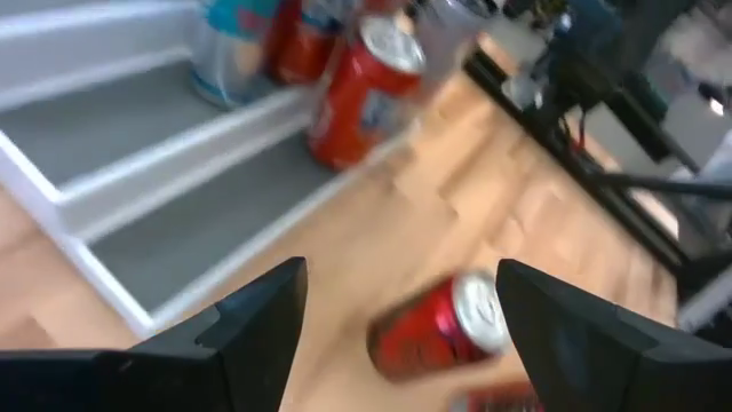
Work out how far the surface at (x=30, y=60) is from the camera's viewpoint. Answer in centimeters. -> Around 21.1cm.
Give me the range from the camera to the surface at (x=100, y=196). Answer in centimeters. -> Around 22.0cm.
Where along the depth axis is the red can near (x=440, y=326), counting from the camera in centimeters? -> Around 23.5cm.
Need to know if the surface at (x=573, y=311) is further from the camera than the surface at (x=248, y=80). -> No.
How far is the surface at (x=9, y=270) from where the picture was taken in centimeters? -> Around 23.7cm.
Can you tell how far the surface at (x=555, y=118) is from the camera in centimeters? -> Around 61.5cm.
